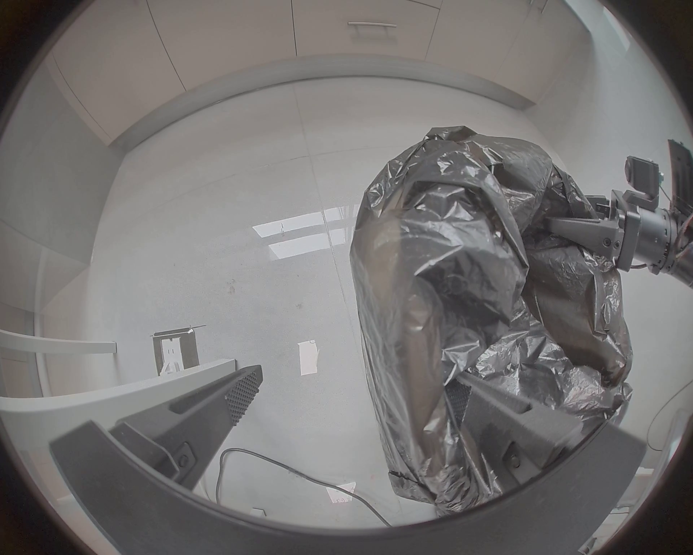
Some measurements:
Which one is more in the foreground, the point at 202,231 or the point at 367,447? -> point at 367,447
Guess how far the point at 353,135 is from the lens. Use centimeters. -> 40
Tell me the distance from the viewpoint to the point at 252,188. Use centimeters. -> 35
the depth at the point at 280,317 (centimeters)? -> 29
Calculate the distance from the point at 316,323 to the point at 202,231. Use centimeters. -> 30
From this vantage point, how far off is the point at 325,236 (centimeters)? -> 33
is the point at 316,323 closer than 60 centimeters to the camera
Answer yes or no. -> Yes
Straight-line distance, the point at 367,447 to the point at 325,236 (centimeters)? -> 37
